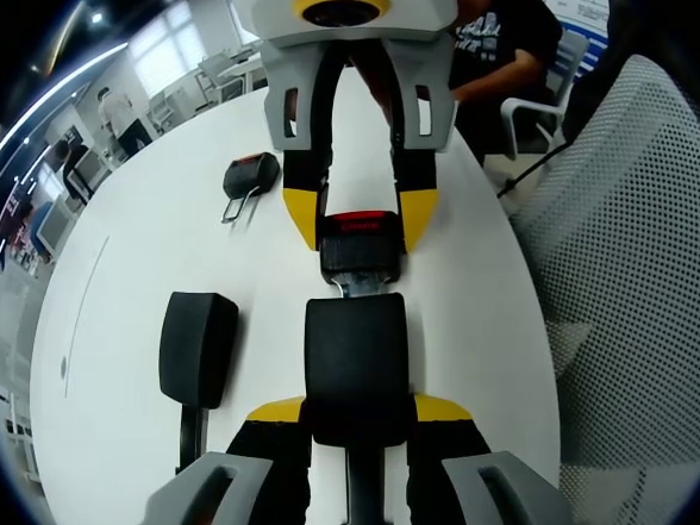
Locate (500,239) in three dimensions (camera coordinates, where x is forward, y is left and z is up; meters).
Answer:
(0.155, -0.106, 0.017)

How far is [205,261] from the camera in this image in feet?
0.61

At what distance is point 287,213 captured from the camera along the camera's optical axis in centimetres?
19.8

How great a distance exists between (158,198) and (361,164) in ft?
0.93

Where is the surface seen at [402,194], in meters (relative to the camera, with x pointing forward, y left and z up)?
(0.132, -0.029, 0.037)

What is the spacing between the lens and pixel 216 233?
0.20m

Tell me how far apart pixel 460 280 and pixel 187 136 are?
1.780 feet

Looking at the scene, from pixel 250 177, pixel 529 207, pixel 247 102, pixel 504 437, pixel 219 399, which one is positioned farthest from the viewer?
pixel 247 102

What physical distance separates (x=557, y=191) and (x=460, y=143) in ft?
0.40

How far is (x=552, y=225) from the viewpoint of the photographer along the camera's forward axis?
0.14 metres

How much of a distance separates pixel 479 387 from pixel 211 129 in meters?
0.52

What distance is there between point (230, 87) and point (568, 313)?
96.44 inches

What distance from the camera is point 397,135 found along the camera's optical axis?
0.12 meters

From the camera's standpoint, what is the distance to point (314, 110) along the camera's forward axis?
11.6 centimetres

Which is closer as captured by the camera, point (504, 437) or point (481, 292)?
point (504, 437)

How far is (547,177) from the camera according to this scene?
0.14m

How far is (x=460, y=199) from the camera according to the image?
0.18 metres

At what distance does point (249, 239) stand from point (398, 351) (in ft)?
0.48

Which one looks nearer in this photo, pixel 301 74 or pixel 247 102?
pixel 301 74

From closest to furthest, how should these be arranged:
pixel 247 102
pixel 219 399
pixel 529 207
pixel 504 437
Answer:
1. pixel 504 437
2. pixel 219 399
3. pixel 529 207
4. pixel 247 102

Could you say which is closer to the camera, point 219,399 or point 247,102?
point 219,399

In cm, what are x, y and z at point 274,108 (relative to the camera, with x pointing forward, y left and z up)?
(11.4, 4.1, 8.4)

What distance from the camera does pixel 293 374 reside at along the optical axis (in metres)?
0.13
